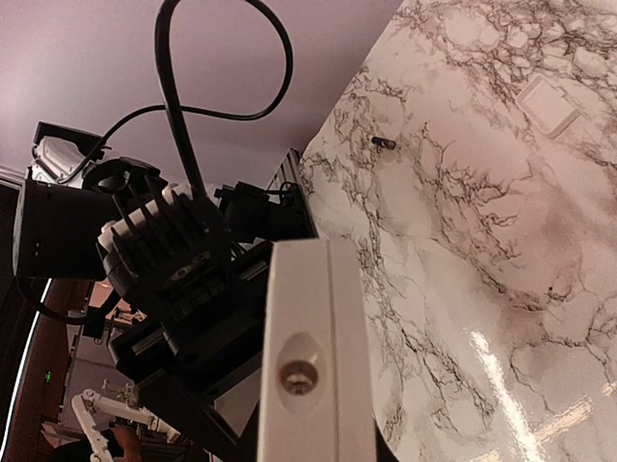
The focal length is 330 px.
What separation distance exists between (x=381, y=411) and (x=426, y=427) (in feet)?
0.197

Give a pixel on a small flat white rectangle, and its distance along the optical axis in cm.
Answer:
(548,103), 21.3 cm

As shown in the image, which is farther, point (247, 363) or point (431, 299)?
point (431, 299)

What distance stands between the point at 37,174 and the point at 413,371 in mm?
473

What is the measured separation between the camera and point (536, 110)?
22.4cm

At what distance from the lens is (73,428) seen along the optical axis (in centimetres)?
218.1

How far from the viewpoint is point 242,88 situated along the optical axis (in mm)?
583

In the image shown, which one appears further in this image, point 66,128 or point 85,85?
point 85,85

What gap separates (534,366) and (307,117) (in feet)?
1.913

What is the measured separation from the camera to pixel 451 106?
0.320m

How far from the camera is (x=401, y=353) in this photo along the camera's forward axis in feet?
0.964

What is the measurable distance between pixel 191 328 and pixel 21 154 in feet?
2.512

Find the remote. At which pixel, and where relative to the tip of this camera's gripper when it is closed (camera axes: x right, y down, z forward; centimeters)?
[313, 318], offset (0.0, -3.8, -4.5)

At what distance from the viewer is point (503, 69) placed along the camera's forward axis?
0.861 ft

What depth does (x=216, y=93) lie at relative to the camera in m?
0.582

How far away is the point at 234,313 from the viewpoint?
0.461 ft

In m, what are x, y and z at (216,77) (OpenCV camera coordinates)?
(-0.156, -0.281, 0.560)

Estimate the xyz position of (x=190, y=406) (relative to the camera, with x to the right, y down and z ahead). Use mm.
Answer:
(-46, 74, 120)

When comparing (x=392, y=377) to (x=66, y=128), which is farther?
(x=66, y=128)
